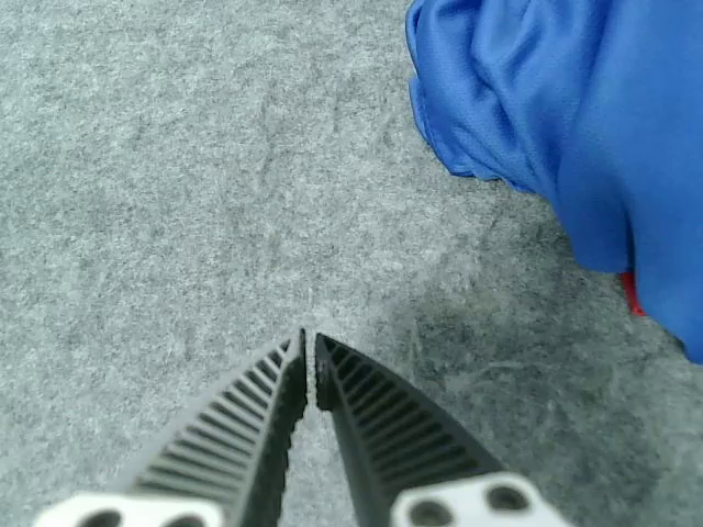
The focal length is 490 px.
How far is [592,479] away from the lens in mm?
151

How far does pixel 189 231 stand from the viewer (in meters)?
0.198

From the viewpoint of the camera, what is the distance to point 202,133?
0.211m

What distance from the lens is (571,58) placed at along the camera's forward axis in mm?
127

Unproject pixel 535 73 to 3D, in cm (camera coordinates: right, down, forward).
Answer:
(4.9, -5.1, 13.2)

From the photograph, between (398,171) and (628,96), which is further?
(398,171)

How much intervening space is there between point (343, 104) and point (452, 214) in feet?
0.215

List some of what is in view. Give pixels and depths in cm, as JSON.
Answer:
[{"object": "blue shirt", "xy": [560, 122], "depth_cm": 13.3}]

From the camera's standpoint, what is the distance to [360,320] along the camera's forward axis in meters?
0.174

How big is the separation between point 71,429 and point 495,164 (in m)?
0.174

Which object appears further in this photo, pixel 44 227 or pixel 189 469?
pixel 44 227

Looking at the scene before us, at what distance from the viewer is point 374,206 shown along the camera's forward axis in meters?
0.189

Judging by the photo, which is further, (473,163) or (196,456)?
(473,163)

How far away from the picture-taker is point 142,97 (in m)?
0.221

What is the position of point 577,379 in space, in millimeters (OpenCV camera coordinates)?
(73, 36, 160)

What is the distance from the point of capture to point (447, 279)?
0.176 metres

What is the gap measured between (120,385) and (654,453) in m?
0.180

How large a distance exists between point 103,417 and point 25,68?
173mm
